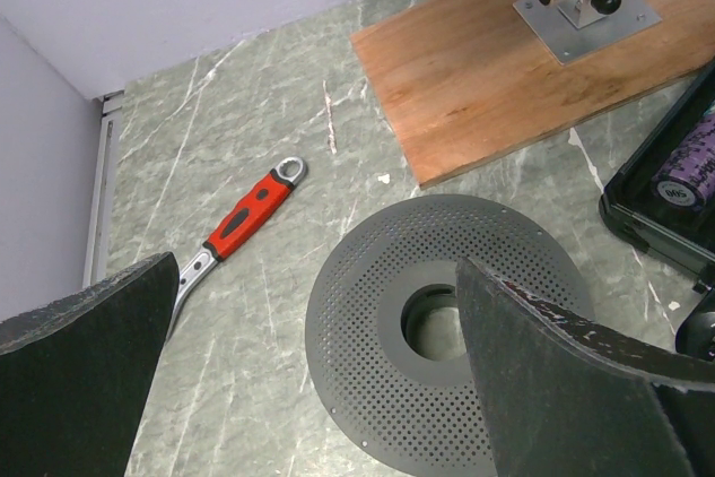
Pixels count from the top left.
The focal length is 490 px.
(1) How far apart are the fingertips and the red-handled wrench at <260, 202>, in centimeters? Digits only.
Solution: 35.5
